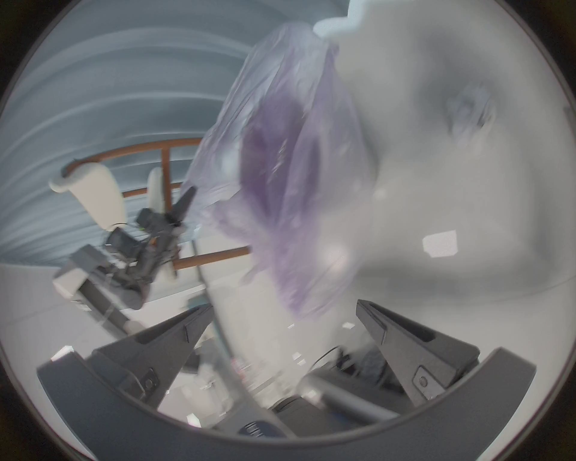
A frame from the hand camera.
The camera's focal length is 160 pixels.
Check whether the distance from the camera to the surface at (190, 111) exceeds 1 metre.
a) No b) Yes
a
